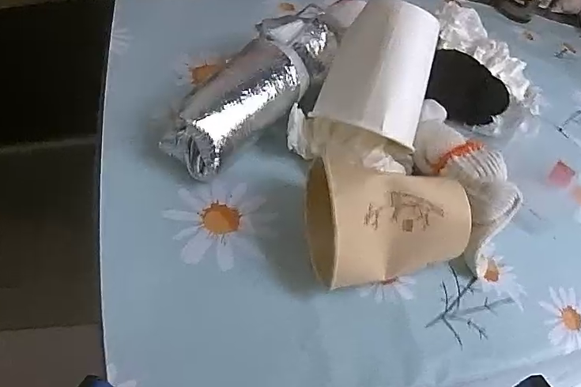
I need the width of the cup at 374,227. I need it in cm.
Around 6.0 cm, I'd say.
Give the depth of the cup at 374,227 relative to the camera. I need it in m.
I'd estimate 0.260 m.
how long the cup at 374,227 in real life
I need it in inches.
I'd put the cup at 374,227 at 3.8 in.
